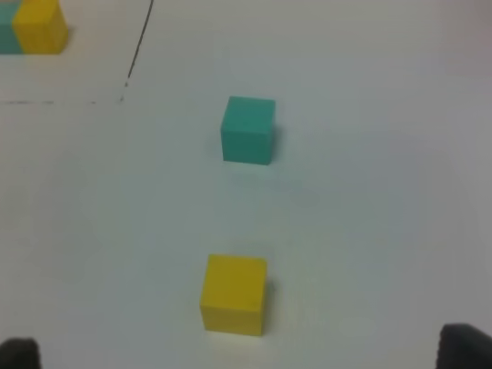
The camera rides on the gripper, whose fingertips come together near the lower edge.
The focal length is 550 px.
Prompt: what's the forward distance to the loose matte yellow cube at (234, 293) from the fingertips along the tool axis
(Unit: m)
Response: 0.181 m.

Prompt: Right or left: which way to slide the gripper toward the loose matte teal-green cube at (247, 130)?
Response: Right.

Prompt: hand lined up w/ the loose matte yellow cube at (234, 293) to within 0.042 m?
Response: No.

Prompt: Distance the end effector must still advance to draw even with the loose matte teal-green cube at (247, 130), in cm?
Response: 30.1 cm.

